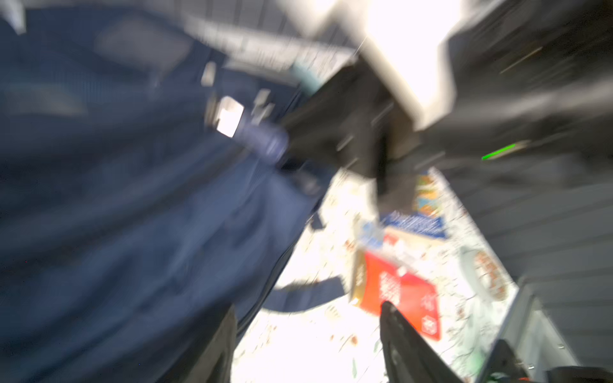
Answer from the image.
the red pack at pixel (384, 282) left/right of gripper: right
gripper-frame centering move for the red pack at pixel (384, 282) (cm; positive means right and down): 12.3, 17.8
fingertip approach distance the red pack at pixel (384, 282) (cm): 17.4
